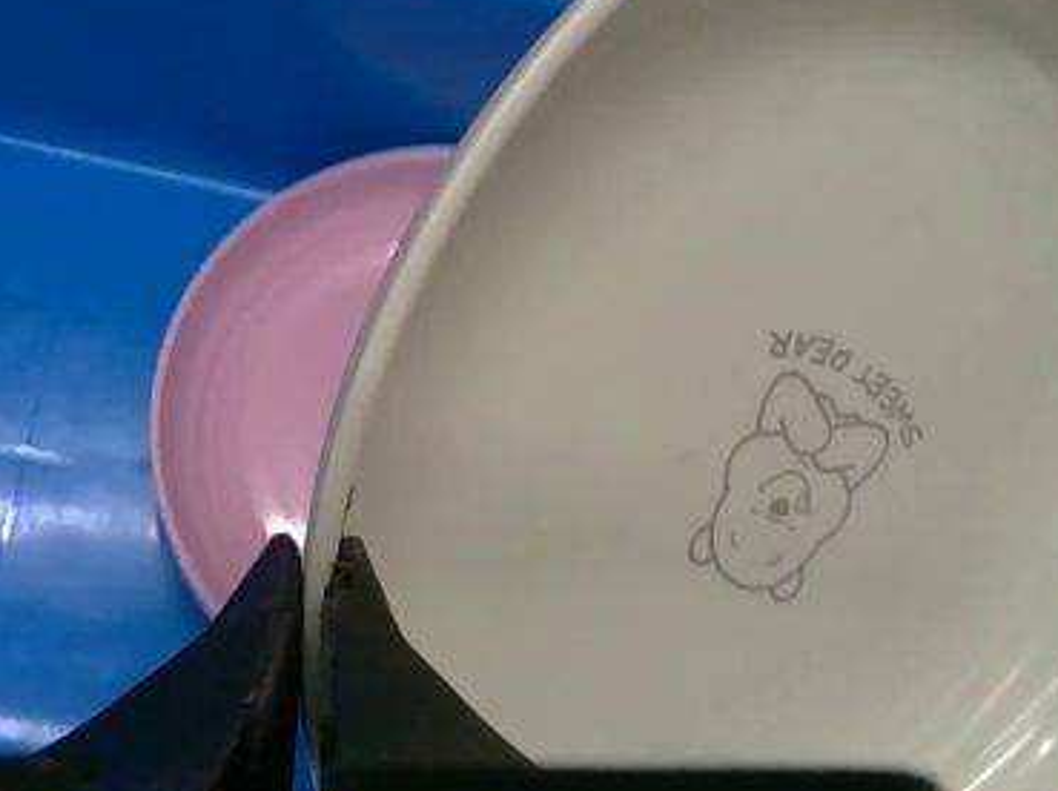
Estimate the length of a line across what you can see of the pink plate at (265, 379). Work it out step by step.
True size ≈ 15.0 cm
Edge pixels: (181, 573), (339, 164)
Size in the image = √((339 − 181)² + (573 − 164)²) = 438 px
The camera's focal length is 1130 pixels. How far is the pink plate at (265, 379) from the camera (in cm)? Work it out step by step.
Depth = focal length × true size ÷ size in the image = 1130 × 15.0 ÷ 438 = 38.7 cm
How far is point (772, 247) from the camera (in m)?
0.171
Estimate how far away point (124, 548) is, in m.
0.394
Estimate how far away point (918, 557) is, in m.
0.203
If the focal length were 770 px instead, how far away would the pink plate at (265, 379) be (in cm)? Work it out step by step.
Depth = focal length × true size ÷ size in the image = 770 × 15.0 ÷ 438 = 26.4 cm
